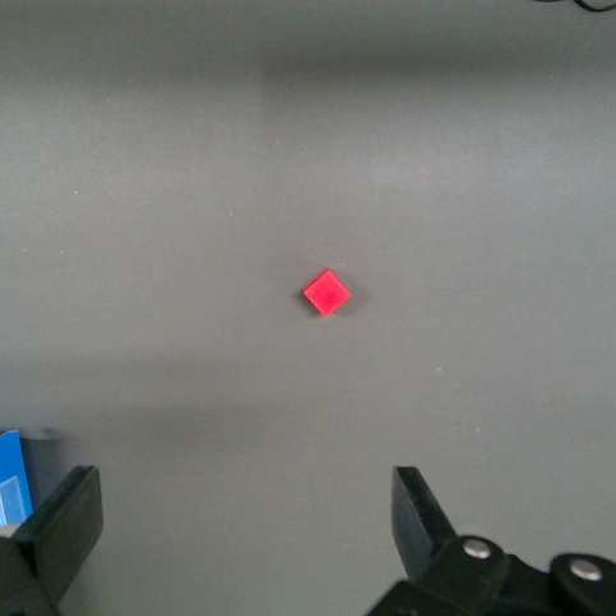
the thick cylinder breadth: can't see any thick cylinder
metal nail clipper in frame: NO
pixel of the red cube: (326, 293)
